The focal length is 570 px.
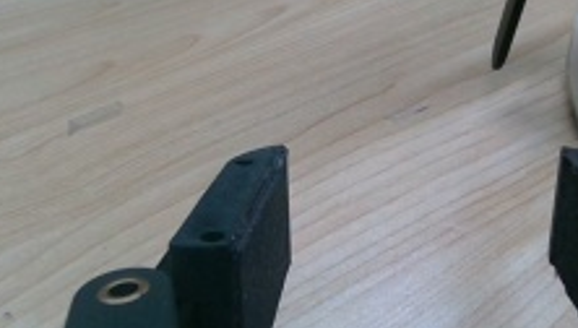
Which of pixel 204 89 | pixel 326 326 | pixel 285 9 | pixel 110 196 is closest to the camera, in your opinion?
pixel 326 326

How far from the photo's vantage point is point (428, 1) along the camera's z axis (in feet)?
0.963

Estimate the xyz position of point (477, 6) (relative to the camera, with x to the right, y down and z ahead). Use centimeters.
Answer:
(9.9, -8.3, 28.6)

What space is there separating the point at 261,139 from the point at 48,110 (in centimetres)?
9.2

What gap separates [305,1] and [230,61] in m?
0.067

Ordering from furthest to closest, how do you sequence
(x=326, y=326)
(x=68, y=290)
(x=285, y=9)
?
(x=285, y=9), (x=68, y=290), (x=326, y=326)

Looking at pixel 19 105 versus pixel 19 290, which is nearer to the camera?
pixel 19 290

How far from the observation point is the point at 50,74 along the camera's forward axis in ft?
0.881

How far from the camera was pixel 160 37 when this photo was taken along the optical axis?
286 mm

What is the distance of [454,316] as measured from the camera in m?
0.150

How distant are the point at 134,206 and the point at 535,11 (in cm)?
21.5

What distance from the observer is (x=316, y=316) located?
15.6cm

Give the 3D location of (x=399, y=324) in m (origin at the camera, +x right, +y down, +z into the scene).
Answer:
(0.030, 0.043, 0.151)

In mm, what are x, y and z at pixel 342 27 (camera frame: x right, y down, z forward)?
(27, -68, 279)

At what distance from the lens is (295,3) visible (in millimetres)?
303

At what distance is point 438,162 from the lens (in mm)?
198

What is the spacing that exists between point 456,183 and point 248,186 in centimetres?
11.9

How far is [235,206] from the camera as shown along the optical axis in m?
0.082

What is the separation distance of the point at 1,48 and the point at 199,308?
260mm

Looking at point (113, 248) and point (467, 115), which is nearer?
point (113, 248)

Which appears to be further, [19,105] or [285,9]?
[285,9]

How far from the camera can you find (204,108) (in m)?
0.237

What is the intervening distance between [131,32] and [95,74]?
3.8 centimetres
